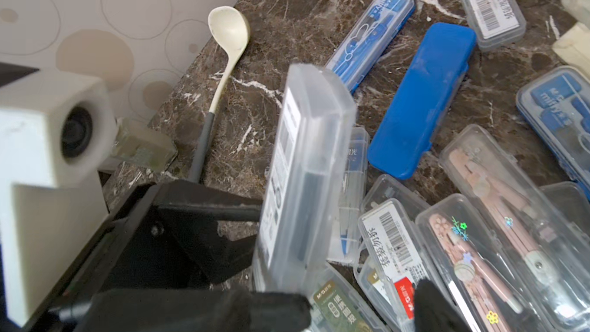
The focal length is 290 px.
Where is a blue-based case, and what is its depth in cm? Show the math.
Pixel: (390, 8)
Opposite edges: (355, 24), (386, 47)
Span in pixels = √((386 - 355)² + (47 - 24)²) = 39 px
Real span ≈ 4.9 cm
Depth = focal length · real span / span in pixels = 290 · 4.9 / 39 = 36.4 cm
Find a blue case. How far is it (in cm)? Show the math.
Pixel: (437, 68)
Opposite edges: (386, 172), (460, 26)
Span in pixels = √((460 - 386)² + (172 - 26)²) = 164 px
Real span ≈ 15.8 cm
Depth = focal length · real span / span in pixels = 290 · 15.8 / 164 = 27.9 cm
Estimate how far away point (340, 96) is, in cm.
9.6
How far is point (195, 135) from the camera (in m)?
0.46
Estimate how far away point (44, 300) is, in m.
0.11
